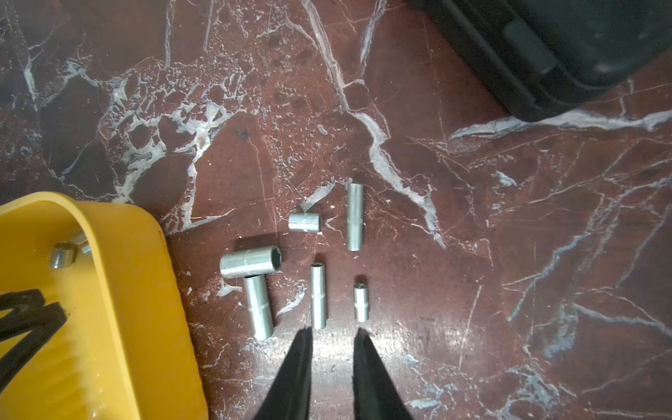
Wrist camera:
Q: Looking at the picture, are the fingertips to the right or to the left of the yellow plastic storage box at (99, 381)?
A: Right
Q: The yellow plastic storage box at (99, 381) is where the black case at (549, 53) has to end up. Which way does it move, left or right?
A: Left
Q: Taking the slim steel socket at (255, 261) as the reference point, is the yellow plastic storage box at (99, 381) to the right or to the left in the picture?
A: Left
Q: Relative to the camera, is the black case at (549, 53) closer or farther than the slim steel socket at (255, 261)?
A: Closer
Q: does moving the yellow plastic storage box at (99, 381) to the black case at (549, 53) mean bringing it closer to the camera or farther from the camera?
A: Closer
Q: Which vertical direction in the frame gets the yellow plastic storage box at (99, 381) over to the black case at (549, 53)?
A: Up
